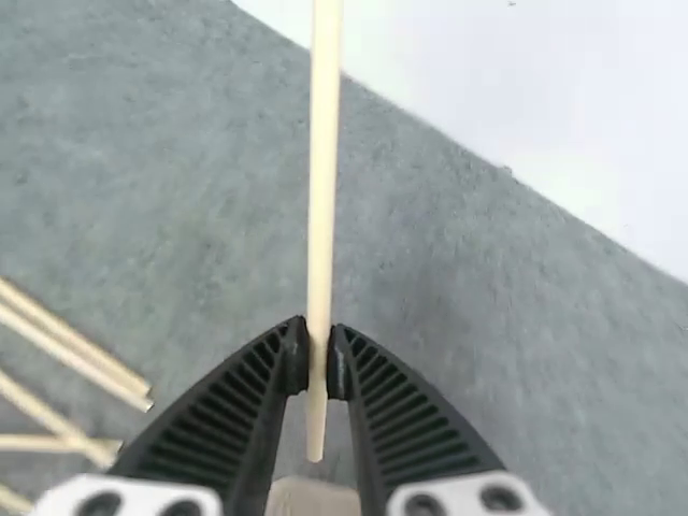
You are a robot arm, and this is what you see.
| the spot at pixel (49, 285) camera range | 285 mm. |
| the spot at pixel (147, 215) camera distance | 314 mm. |
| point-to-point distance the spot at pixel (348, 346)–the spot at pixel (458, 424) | 36 mm. |
